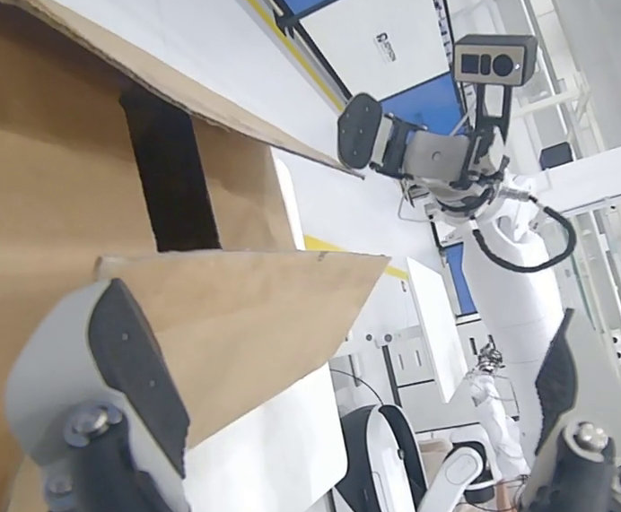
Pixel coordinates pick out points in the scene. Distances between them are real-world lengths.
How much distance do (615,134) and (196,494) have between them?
6.805m

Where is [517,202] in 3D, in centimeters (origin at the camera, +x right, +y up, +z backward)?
(21.3, 5.6, -43.1)

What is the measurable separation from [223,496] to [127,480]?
1.481 feet

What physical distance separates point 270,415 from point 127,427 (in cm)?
54.2

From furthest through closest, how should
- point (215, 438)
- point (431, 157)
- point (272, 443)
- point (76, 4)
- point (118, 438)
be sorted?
1. point (76, 4)
2. point (272, 443)
3. point (215, 438)
4. point (431, 157)
5. point (118, 438)

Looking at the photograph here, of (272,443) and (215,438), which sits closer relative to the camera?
(215,438)

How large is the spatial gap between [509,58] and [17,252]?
0.364 meters

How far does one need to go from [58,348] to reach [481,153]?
13.44 inches

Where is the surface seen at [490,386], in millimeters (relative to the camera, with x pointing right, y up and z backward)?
(759, -547, -1714)

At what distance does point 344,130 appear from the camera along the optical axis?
1.145ft

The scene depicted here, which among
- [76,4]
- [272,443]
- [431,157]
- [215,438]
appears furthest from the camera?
[76,4]

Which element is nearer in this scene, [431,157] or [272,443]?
[431,157]

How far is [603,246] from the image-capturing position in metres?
6.233

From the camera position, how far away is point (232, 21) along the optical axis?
2510 mm

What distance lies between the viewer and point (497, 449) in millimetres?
1559

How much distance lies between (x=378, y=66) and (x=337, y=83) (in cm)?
39.0

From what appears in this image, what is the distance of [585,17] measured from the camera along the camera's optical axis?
18.363ft

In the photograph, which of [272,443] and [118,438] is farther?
[272,443]

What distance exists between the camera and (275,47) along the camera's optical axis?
3021 millimetres

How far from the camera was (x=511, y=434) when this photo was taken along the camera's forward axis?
5.041ft

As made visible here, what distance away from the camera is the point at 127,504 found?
0.070 meters

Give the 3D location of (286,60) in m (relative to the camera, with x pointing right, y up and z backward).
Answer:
(-0.165, 1.394, -3.175)

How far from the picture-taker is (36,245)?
177mm
